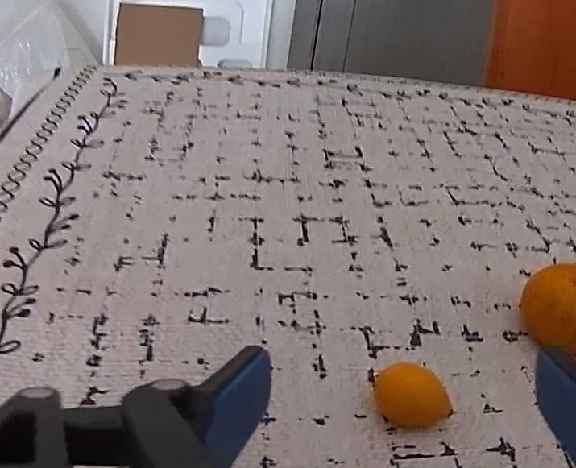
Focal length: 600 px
the depth at the small yellow-orange fruit @ (412, 395)?
A. 20.4 cm B. 12.9 cm C. 51.2 cm D. 32.3 cm
Answer: A
Give me the depth of the point at (349, 280).
A. 5.9 cm B. 12.7 cm C. 27.2 cm
Answer: C
How far is it from the small yellow-orange fruit @ (412, 395) over to the point at (36, 341)?
A. 14.7 cm B. 24.6 cm C. 8.8 cm
Answer: A
Compute the depth of the point at (36, 341) in camera coordinates.
A. 22.5 cm B. 209.7 cm C. 47.3 cm D. 99.6 cm
Answer: A
How far away from the viewer does the point at (543, 53) sit?
A. 47.9 cm B. 69.1 cm
Answer: B
Find the depth of the point at (155, 111).
A. 40.3 cm B. 172.3 cm C. 83.4 cm
Answer: A
Could you work out the distance between the point at (155, 111) and the point at (195, 115)?
A. 0.7 cm B. 0.3 cm C. 1.4 cm D. 2.9 cm
Answer: D
